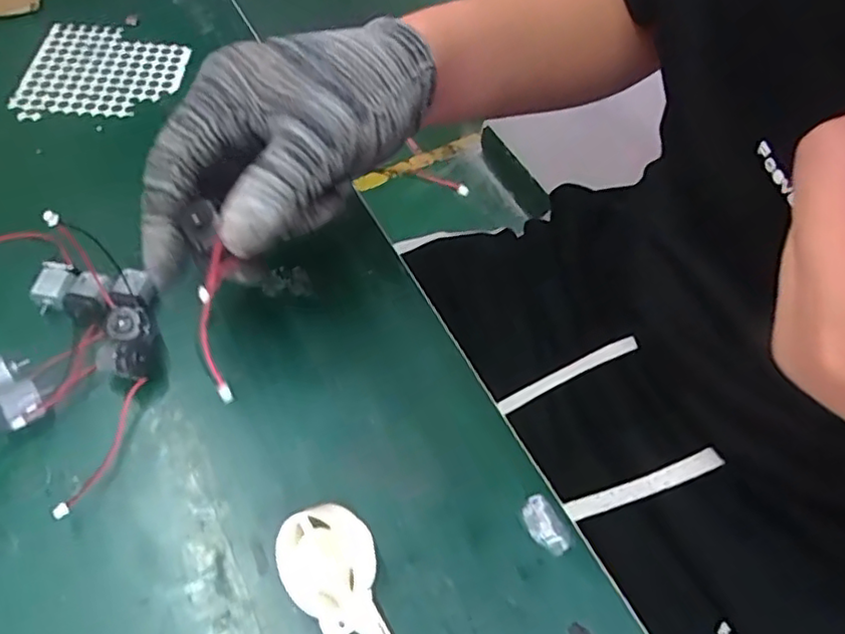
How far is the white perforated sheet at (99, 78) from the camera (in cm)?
43.2
